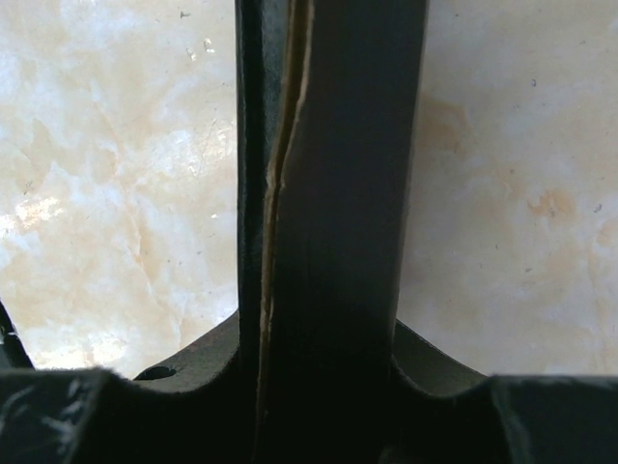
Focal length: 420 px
<question>What's the distance to the spot at (613, 417) from the camera position?</question>
<answer>~3.0 cm.</answer>
<question>Which is the closer of the two, the spot at (304, 97) or the spot at (578, 27)?</question>
<answer>The spot at (304, 97).</answer>
<question>Estimate the distance from the camera to the spot at (354, 412).</question>
<answer>~6.8 cm.</answer>
<question>Quick one: depth of the spot at (268, 361)?</question>
<answer>~6.3 cm.</answer>
<question>Quick one: depth of the spot at (425, 367)?</question>
<answer>~7.7 cm.</answer>
